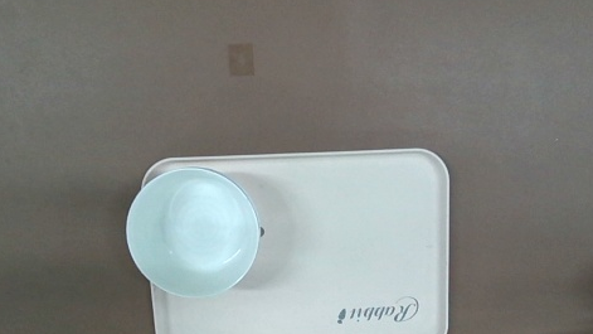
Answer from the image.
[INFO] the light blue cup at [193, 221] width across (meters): 0.119
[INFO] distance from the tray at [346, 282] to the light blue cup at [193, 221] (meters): 0.169
